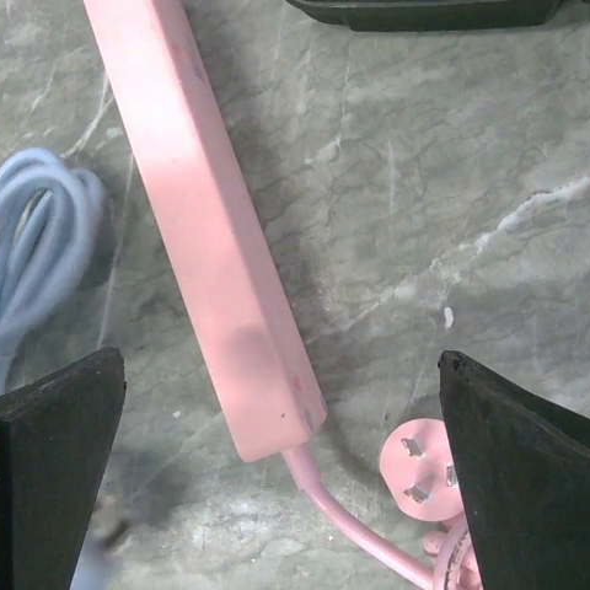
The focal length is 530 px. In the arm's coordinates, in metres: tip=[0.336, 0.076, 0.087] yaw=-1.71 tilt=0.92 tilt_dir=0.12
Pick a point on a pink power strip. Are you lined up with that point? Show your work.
Pink power strip: at (245, 326)
Going straight down, the gripper lands at: (346, 338)
Error right in the image: about -0.026 m
Error up in the image: about 0.006 m
Image right, in the arm's axes = (cos(yaw), sin(yaw)) = (cos(-1.71), sin(-1.71)) = (-0.139, -0.990)
Image up, in the arm's axes = (-sin(yaw), cos(yaw)) = (0.990, -0.139)
Move = error right * image right + error up * image up = -0.026 * (-0.139, -0.990) + 0.006 * (0.990, -0.139) = (0.010, 0.025) m
New position = tip + move = (0.336, 0.076) + (0.010, 0.025) = (0.346, 0.101) m
Distance to move = sqrt(0.010^2 + 0.025^2) = 0.027 m
Lined up (within 0.02 m)? 0.027 >= 0.02, so no
